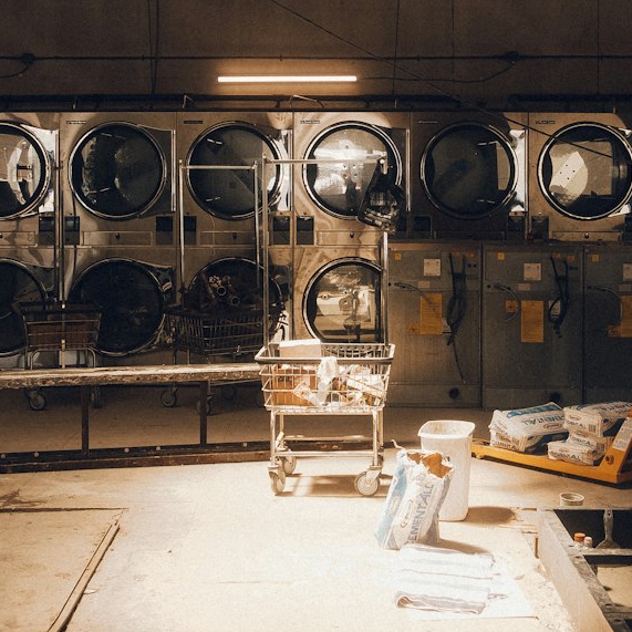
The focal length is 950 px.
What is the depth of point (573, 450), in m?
5.328
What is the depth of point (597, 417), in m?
5.348
